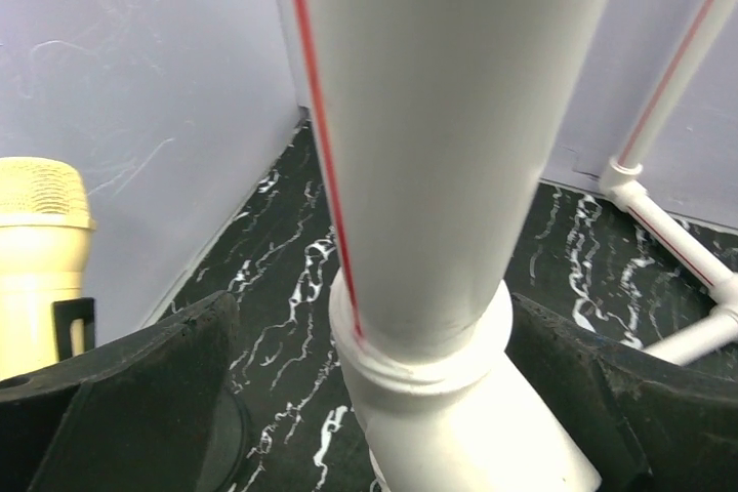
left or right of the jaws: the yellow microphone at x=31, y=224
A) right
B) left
B
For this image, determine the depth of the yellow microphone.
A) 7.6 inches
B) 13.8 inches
A
